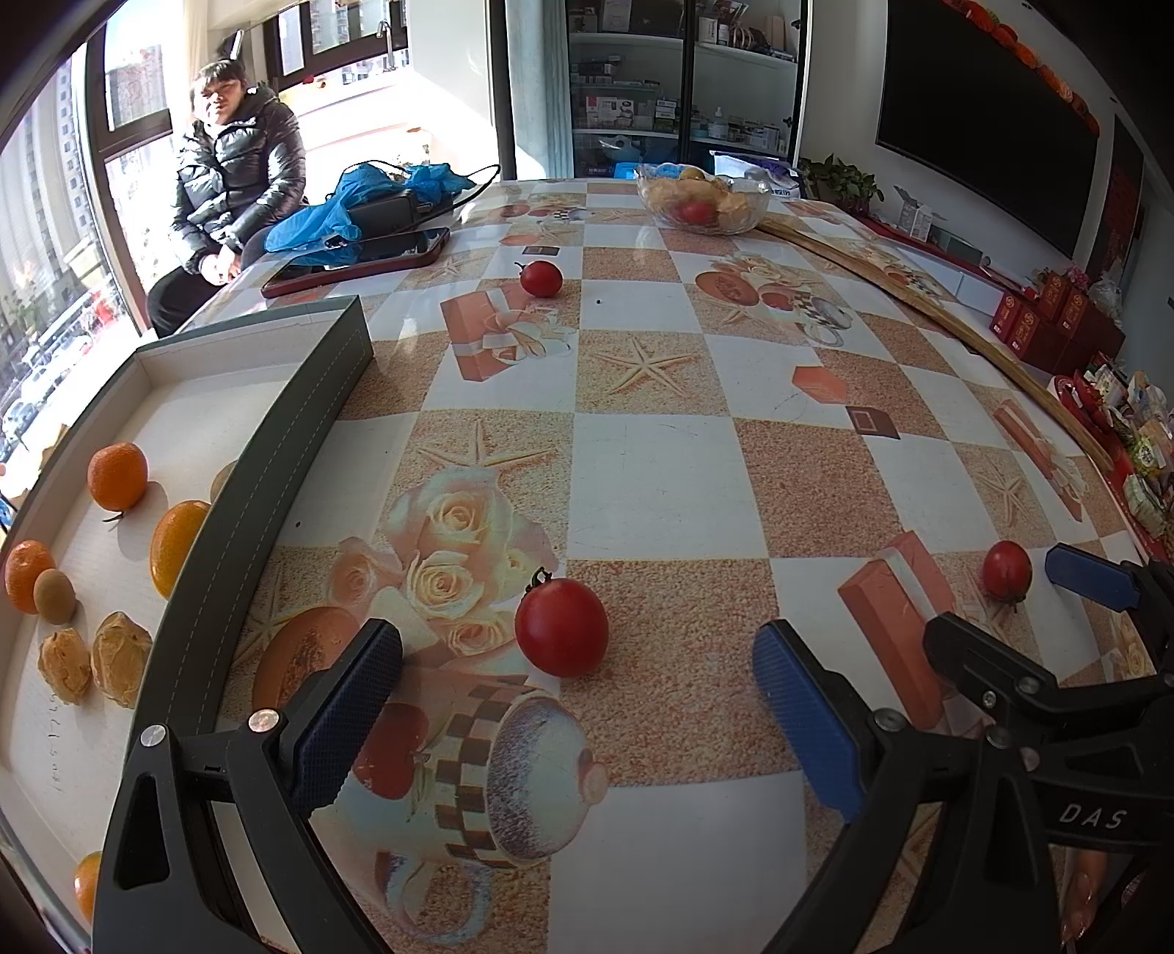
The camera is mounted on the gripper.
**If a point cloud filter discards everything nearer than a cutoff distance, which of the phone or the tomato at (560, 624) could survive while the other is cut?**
the phone

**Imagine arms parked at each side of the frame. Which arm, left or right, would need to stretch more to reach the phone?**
right

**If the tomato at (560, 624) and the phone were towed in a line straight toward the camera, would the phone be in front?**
no

